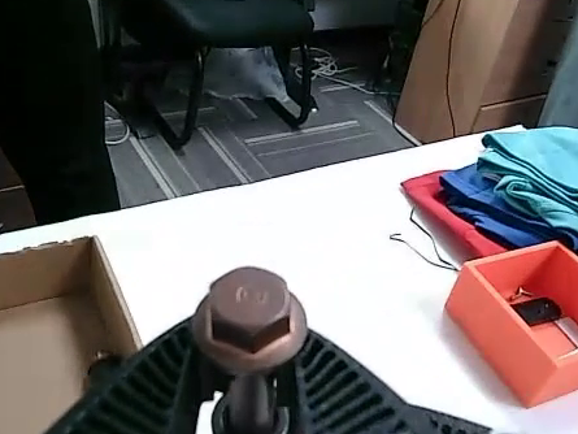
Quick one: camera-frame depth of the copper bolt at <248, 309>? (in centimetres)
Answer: approximately 11.2 centimetres
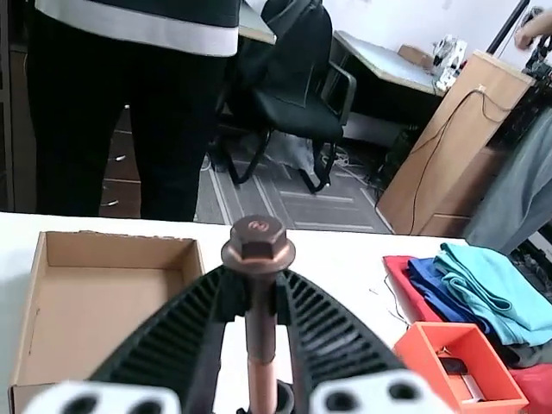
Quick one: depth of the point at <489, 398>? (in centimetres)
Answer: approximately 46.1 centimetres
